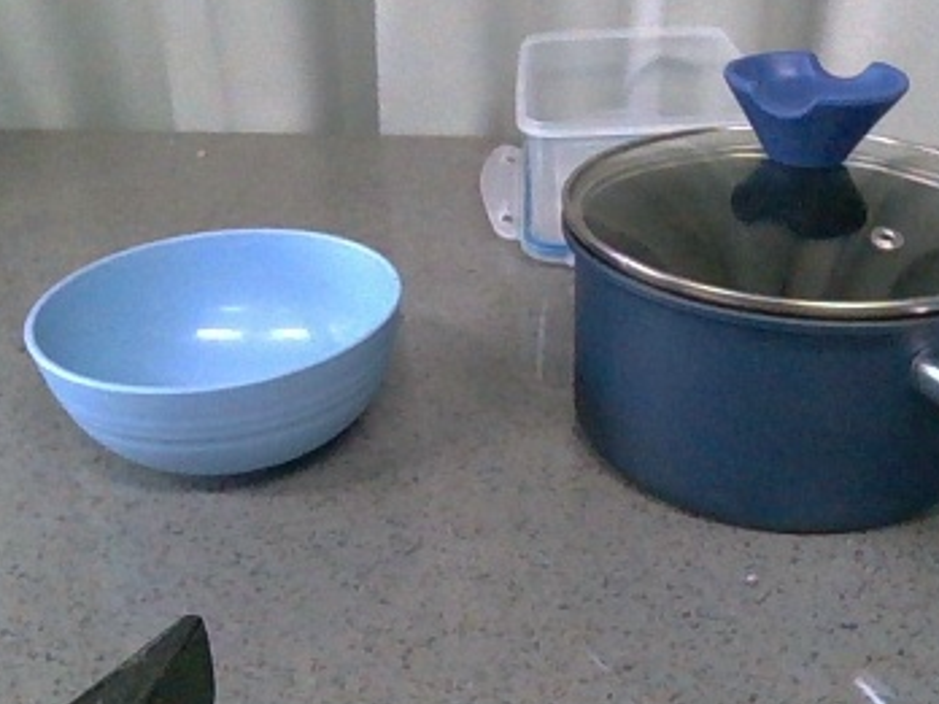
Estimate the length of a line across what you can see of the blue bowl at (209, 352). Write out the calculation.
Physical size ≈ 12.2 cm
Edge pixels: (31, 352), (389, 352)
Apparent size = 389 - 31 = 358 px
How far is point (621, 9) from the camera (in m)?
0.72
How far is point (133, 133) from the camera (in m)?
0.76
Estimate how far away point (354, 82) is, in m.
0.76
